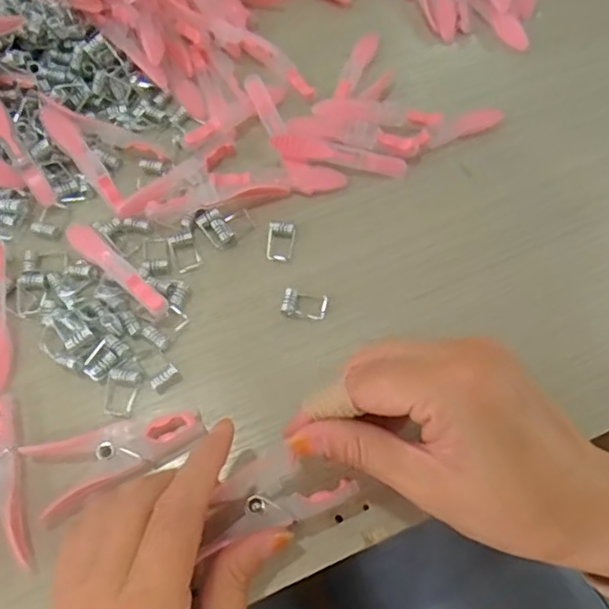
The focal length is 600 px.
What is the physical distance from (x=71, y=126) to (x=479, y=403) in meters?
0.269

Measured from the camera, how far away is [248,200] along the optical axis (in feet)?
1.123

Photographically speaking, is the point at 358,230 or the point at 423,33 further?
the point at 423,33

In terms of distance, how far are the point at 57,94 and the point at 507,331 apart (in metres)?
0.293

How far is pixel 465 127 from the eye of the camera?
372mm

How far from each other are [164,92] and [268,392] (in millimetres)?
203

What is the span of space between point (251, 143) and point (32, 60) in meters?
0.140

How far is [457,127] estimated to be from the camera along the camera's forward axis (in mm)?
372

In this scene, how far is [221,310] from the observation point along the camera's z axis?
0.317 m

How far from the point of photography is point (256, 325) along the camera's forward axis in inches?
12.37

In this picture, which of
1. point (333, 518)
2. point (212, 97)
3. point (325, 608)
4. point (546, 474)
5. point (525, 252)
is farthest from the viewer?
point (325, 608)

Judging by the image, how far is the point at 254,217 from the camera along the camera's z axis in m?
0.340

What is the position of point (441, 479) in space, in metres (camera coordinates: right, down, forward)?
(0.050, 0.064, 0.220)

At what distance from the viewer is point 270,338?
1.022 ft

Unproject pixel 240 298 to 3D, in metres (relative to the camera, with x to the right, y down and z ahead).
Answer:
(-0.034, -0.003, 0.320)

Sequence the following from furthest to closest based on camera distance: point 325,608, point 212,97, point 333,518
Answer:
point 325,608 > point 212,97 > point 333,518

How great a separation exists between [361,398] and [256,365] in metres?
0.092

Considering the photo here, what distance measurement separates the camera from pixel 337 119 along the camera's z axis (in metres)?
0.356

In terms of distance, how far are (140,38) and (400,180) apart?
0.183m

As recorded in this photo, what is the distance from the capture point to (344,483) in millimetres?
257

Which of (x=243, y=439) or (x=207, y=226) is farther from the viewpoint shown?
(x=207, y=226)

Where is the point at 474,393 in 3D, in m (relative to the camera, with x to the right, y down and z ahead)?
(0.060, 0.032, 0.212)

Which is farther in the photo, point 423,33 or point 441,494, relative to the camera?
point 423,33
